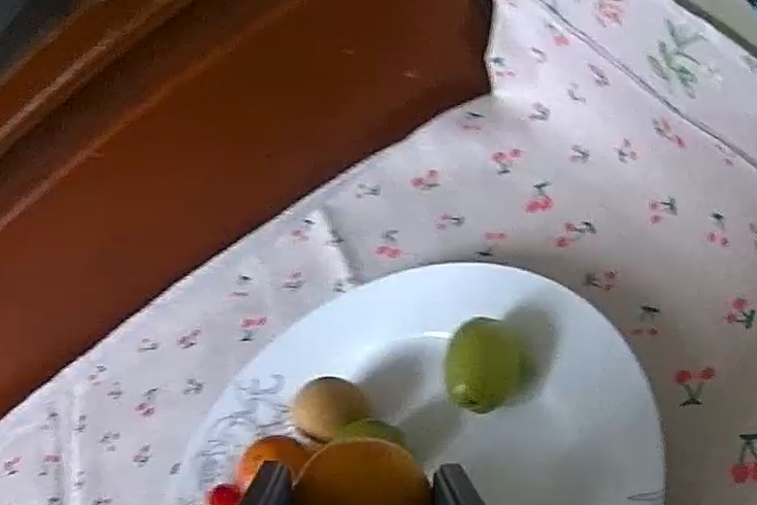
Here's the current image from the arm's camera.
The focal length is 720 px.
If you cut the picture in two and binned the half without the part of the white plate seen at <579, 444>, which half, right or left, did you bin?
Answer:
Left.
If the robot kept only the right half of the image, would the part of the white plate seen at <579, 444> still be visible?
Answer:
Yes.
